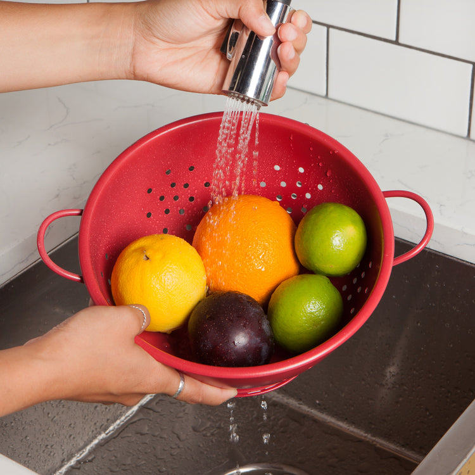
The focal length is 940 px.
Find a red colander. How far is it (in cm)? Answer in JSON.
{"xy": [183, 201], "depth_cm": 82.2}
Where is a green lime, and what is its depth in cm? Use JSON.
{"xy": [304, 311], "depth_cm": 69.7}
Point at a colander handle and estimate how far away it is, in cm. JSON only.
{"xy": [427, 220], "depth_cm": 70.9}
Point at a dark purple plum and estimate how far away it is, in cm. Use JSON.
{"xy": [230, 331], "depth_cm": 67.8}
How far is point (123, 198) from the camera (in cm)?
76.6
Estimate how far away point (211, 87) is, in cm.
80.1
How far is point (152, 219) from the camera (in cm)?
80.6
